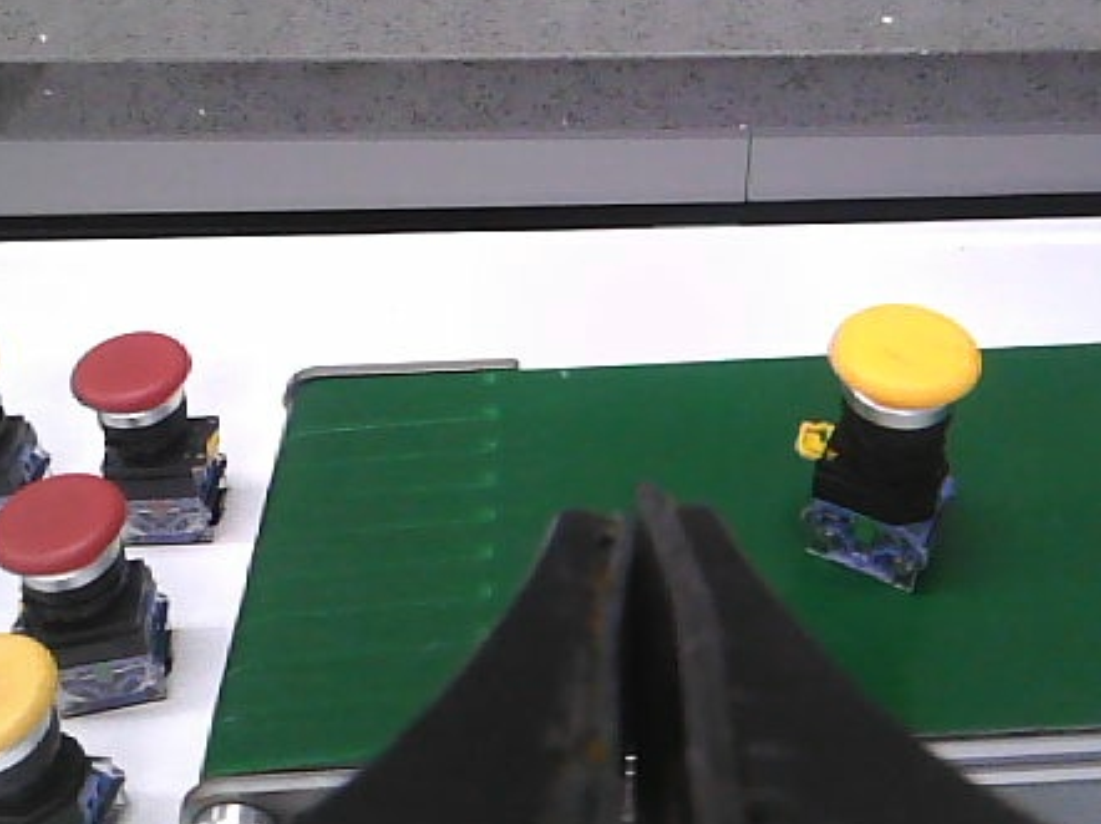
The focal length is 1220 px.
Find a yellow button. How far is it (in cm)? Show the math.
Position in the image: (905, 357)
Edge pixels: (830, 357), (980, 357)
Span in pixels = 980 - 830 = 150 px
Physical span: about 3.8 cm
Depth = focal length * physical span / span in pixels = 1220 * 3.8 / 150 = 30.9 cm
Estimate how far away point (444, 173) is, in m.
0.597
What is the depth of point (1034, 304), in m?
0.560
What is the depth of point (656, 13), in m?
0.585
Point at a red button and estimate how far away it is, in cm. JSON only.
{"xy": [58, 524], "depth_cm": 35.7}
